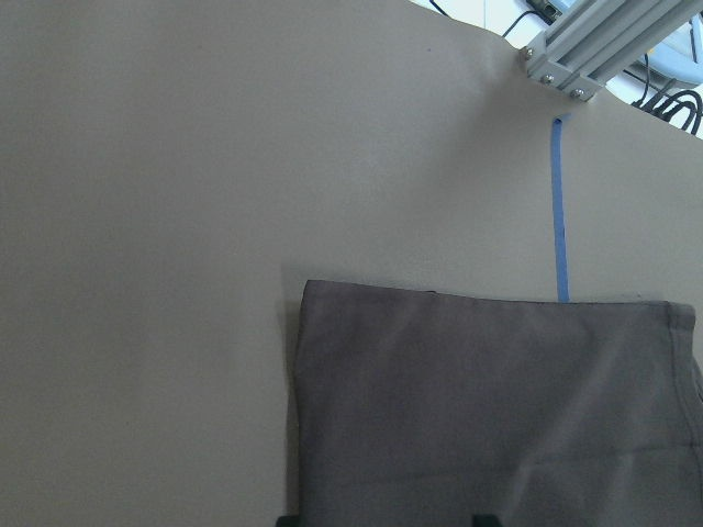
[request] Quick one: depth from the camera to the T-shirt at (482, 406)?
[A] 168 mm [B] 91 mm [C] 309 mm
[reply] [C]
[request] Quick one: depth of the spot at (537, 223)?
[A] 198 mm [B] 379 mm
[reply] [B]
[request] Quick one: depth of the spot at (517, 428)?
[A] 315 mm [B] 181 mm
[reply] [A]
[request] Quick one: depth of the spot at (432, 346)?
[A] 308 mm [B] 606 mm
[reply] [A]
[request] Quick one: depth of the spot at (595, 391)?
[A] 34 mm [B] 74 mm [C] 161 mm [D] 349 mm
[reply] [D]
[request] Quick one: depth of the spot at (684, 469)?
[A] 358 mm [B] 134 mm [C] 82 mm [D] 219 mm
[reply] [A]
